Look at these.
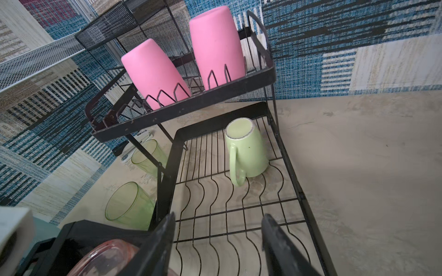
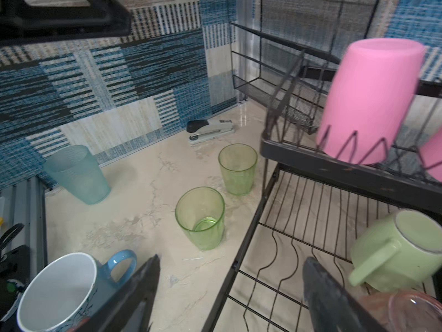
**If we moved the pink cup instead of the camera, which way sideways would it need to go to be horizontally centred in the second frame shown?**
left

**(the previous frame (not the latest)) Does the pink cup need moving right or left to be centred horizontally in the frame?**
right

